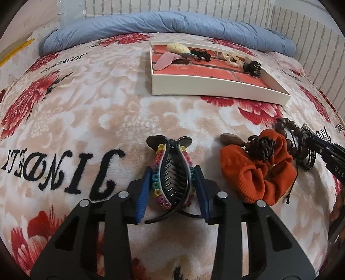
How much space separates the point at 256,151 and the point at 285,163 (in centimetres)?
4.0

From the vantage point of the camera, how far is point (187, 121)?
17.3 centimetres

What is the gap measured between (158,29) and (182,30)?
13.9cm

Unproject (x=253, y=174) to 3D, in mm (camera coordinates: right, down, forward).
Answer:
(70, 33, 97)

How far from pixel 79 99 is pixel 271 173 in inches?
11.60

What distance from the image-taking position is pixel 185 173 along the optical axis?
0.105 meters

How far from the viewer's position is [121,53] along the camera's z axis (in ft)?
1.051

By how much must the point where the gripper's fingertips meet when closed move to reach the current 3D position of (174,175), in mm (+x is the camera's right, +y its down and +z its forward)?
(2, -4, -24)

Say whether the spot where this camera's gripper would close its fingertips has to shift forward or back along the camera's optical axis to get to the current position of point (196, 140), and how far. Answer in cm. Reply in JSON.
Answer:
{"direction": "forward", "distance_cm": 2.5}

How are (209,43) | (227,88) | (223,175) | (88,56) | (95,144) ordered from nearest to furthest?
(223,175)
(95,144)
(227,88)
(88,56)
(209,43)

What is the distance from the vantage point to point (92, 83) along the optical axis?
0.212 meters

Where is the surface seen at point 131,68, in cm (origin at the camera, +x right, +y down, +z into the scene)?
(-8.6, -14.7, 24.9)

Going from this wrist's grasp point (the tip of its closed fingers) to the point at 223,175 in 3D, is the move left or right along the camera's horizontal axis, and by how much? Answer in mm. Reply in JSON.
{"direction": "right", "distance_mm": 47}

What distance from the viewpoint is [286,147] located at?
10.4cm

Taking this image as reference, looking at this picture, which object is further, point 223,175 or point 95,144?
point 95,144

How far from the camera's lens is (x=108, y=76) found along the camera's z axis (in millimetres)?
227

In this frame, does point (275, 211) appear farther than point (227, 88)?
No

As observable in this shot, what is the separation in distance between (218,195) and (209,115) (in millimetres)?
133

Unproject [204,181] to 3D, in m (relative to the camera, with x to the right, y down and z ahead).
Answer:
(0.023, 0.032, 0.090)

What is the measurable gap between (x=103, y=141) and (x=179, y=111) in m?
0.106

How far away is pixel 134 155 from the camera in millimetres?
134

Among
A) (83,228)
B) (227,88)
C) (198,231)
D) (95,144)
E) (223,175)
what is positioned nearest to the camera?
(83,228)

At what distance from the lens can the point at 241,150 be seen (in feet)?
0.390

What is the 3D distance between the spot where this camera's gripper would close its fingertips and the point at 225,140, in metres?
0.075

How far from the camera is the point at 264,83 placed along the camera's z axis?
0.974ft

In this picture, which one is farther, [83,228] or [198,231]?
[198,231]

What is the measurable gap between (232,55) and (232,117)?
278 mm
